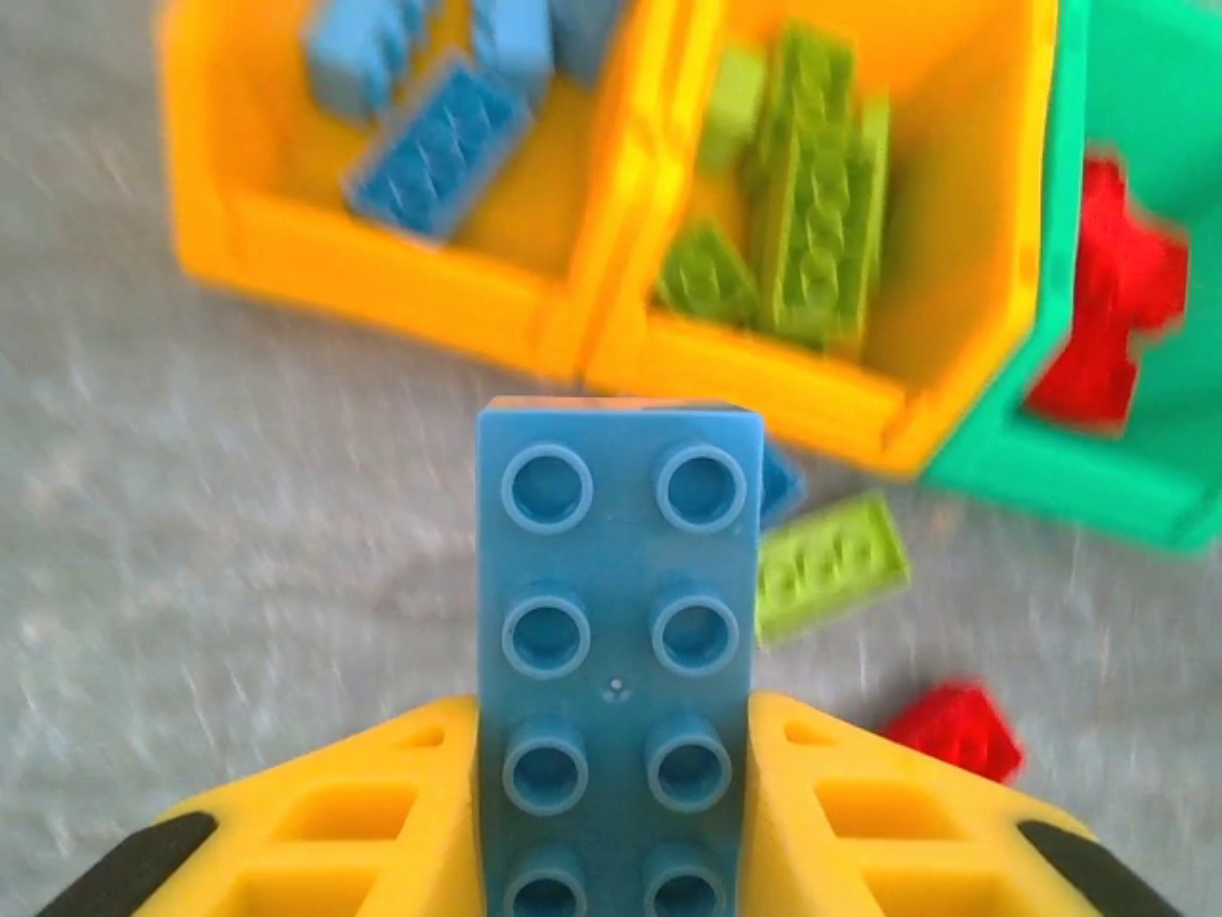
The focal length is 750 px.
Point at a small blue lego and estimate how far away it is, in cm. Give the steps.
Position in the image: (426, 176)
Edge pixels: (396, 121), (484, 187)
Size in pixels = sqrt((484 - 396)^2 + (187 - 121)^2) = 110 px
True size: about 3.4 cm
Distance from the camera = focal length * true size / size in pixels = 750 * 3.4 / 110 = 23.2 cm
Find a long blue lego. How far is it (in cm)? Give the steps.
Position in the image: (617, 507)
Edge pixels: (478, 657), (751, 657)
Size in pixels = 751 - 478 = 273 px
True size: about 3.0 cm
Distance from the camera = focal length * true size / size in pixels = 750 * 3.0 / 273 = 8.2 cm
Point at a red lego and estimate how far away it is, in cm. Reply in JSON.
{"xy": [957, 726], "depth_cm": 25.4}
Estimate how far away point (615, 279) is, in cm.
21.2
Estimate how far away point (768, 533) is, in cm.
27.1
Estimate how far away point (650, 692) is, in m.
0.084
